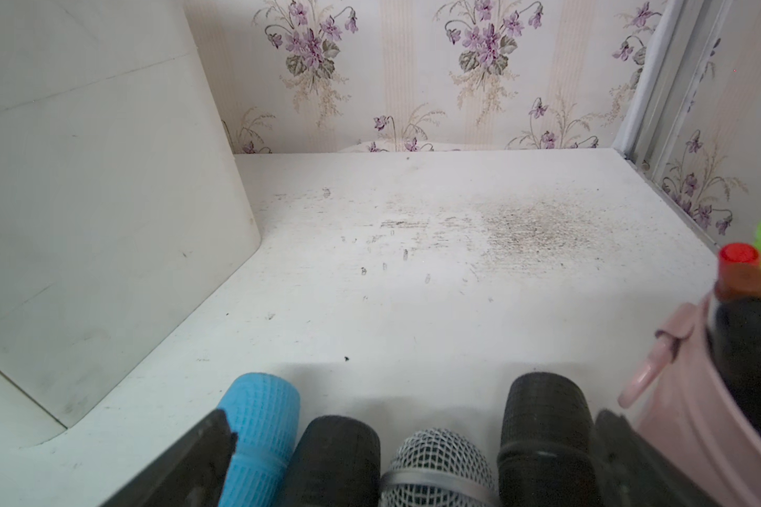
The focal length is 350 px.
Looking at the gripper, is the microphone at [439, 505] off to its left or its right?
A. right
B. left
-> A
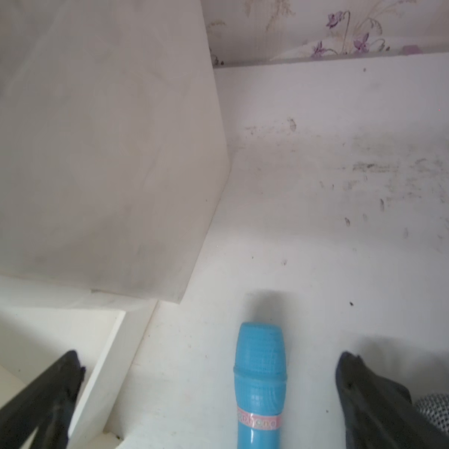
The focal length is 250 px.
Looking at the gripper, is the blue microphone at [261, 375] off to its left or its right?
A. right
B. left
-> A
